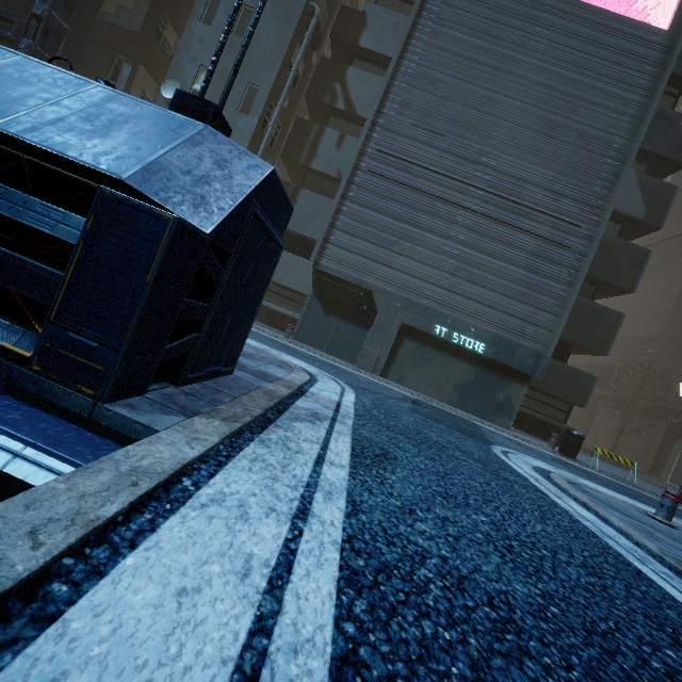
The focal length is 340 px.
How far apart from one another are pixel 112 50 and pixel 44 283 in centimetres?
2176

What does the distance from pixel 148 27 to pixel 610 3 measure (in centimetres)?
2966

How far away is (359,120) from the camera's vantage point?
1600 centimetres

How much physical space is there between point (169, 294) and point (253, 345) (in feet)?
16.0

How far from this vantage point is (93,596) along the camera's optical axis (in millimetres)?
942

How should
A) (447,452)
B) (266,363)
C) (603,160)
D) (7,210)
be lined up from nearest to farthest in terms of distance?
(7,210) < (447,452) < (266,363) < (603,160)

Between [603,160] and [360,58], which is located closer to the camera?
[603,160]

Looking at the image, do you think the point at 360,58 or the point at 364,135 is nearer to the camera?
the point at 364,135

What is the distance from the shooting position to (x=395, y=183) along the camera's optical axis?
1255cm

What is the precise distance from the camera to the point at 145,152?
2271 millimetres

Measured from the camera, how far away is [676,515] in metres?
8.10

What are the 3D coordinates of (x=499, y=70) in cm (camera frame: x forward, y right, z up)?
(1238, 574, 980)

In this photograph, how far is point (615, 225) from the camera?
15.5m

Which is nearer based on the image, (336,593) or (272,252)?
(336,593)

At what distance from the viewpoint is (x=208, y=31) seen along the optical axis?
14531 millimetres

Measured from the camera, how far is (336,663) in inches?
39.5

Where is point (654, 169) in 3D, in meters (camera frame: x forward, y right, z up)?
(15.81, 14.55, 7.93)

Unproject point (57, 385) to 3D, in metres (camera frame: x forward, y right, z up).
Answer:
(1.99, -1.65, -0.26)

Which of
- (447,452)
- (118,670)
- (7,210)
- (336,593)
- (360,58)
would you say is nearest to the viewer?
(118,670)

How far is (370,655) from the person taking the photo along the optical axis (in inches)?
42.3

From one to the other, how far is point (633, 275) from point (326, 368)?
49.3ft

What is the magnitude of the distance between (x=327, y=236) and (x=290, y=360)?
272 inches

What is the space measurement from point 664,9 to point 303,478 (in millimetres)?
22989
